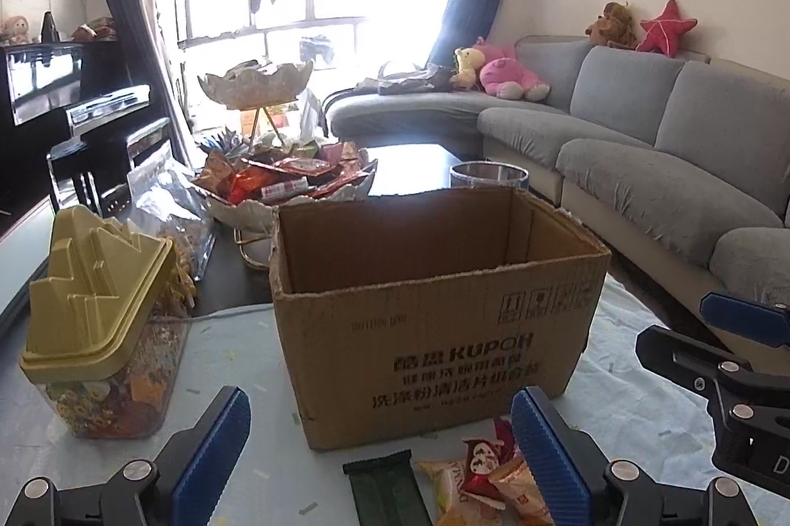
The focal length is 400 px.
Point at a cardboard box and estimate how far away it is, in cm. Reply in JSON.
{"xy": [418, 308], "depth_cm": 22.8}
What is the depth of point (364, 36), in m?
3.44
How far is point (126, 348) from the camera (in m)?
0.27
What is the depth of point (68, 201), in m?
1.46
